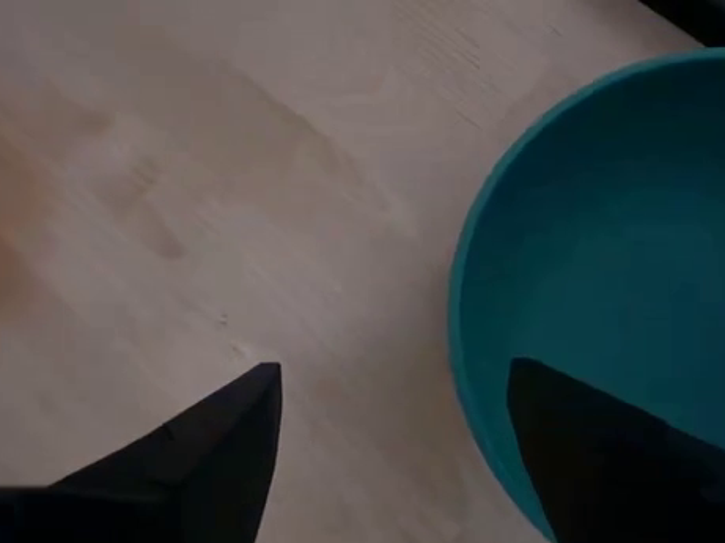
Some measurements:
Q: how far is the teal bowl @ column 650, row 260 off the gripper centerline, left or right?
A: 0.105 m right to line up with the teal bowl.
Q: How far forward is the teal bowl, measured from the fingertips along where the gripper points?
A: 0.089 m or so.
